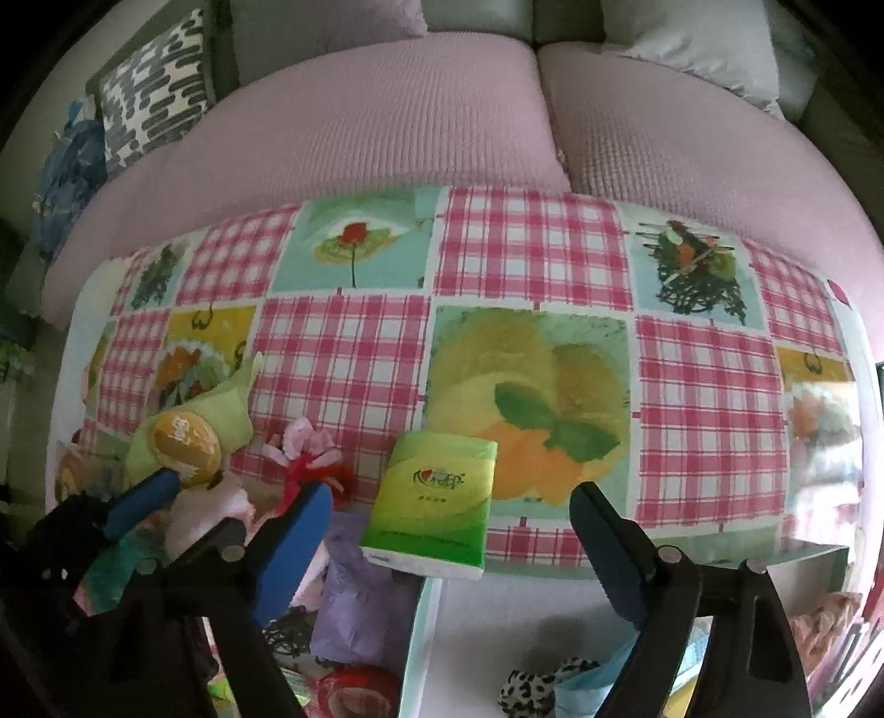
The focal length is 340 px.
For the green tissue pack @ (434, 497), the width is 46 millimetres.
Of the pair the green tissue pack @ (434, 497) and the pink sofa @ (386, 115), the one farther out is the pink sofa.
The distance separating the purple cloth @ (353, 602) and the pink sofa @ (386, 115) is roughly 424 millimetres.
